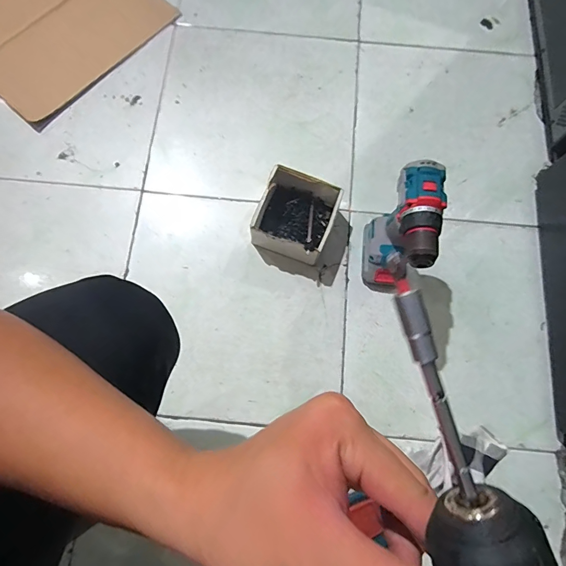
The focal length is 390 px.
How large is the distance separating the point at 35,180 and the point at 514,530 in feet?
2.861

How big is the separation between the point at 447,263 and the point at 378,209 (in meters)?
0.164

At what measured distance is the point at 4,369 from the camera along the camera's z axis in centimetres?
21.6

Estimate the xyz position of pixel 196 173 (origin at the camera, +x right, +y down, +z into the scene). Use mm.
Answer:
(-168, -211, 750)

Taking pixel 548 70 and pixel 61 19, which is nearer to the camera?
pixel 548 70

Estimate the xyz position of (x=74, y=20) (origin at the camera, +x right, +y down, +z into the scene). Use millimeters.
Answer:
(-468, -590, 873)

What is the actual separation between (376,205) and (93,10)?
0.777m

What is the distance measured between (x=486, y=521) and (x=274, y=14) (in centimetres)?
99.1

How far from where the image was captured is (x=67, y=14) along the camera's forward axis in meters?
0.864

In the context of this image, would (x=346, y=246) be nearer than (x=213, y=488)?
No

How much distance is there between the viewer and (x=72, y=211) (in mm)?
735

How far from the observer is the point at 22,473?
0.639ft

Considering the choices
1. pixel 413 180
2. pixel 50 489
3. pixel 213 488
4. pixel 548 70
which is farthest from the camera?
pixel 548 70

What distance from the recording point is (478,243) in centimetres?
73.0

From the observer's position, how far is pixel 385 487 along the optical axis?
6.24 inches

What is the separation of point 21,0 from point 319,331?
949mm

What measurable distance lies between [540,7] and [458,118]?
0.316m

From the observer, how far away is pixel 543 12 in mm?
817

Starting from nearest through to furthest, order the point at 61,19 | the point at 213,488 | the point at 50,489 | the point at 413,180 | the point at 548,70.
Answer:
the point at 213,488, the point at 50,489, the point at 413,180, the point at 548,70, the point at 61,19

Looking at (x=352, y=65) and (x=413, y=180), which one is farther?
(x=352, y=65)

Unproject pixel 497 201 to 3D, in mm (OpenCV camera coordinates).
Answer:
(419, -159, 761)

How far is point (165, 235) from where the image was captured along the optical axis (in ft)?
2.366

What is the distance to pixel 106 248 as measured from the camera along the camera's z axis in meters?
0.708
